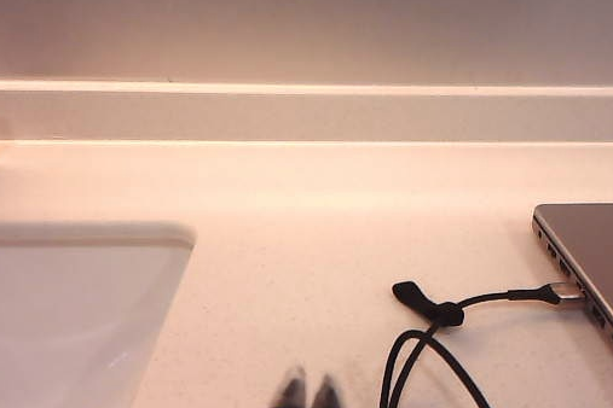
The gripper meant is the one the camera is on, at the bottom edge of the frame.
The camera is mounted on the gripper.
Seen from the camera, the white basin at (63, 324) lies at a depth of 289 millimeters.
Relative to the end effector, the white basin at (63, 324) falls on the left.
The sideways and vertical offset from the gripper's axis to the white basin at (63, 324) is 149 millimeters left and 128 millimeters down.
